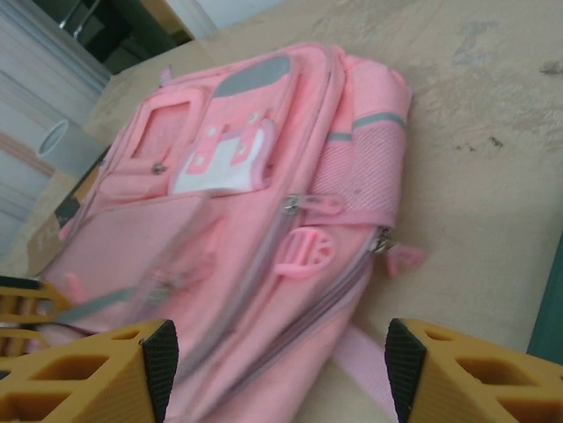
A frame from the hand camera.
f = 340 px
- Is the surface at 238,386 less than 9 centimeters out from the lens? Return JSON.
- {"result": false}
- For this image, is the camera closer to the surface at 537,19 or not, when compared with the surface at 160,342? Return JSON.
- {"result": false}
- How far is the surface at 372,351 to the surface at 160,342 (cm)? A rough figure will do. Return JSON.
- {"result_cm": 18}
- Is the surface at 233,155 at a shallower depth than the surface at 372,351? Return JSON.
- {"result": false}
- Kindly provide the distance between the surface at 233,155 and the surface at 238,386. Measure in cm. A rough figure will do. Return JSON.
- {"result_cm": 16}
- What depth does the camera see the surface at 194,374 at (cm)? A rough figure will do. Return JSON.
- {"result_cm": 20}
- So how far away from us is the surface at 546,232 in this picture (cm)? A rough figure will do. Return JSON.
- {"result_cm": 21}
